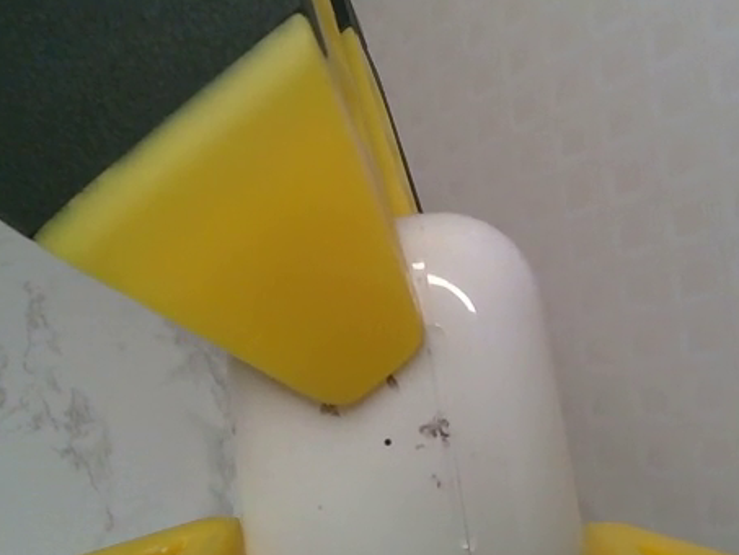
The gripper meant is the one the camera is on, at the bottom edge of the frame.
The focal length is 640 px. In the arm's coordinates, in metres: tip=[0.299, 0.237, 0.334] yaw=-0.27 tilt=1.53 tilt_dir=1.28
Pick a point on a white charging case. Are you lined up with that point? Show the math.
White charging case: pixel (411, 518)
Going straight down, the gripper lands at: (418, 541)
Gap right in the picture ~ -0.008 m
Gap up in the picture ~ -0.011 m (measured in the arm's xy plane; from this camera angle, the point appears above the landing spot)
Picture right, in the arm's axes = (cos(yaw), sin(yaw)) = (cos(-0.27), sin(-0.27)) = (0.964, -0.267)
Picture up, in the arm's axes = (-sin(yaw), cos(yaw)) = (0.267, 0.964)
Move = gap right * picture right + gap up * picture up = -0.008 * (0.964, -0.267) + (-0.011) * (0.267, 0.964) = (-0.011, -0.008) m
Goal = tip + move = (0.299, 0.237) + (-0.011, -0.008) = (0.288, 0.229) m
Length of the move = sqrt((-0.011)**2 + (-0.008)**2) = 0.014 m
Lined up (within 0.02 m)? 0.014 < 0.02, so yes
